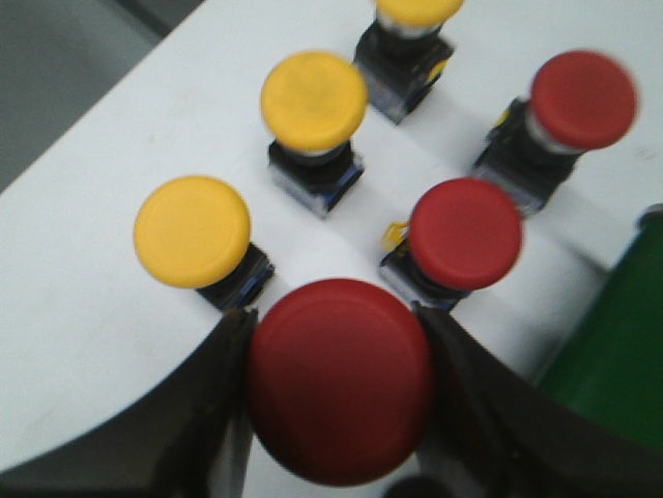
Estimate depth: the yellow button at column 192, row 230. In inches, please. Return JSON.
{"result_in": 6.7}

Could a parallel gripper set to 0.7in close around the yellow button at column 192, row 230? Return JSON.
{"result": false}

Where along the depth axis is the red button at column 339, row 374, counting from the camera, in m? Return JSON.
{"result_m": 0.097}

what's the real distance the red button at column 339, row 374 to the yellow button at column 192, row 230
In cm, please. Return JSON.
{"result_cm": 9.2}

